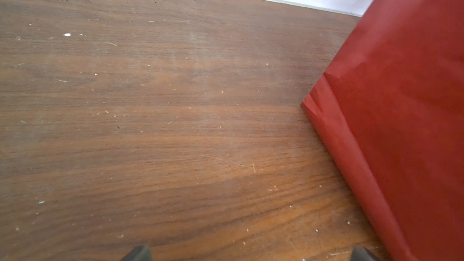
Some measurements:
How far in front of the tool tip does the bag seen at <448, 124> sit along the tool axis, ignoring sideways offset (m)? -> Close to 0.058 metres.
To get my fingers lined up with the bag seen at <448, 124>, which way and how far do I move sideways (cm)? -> Roughly 13.0 centimetres right for the bag seen at <448, 124>.
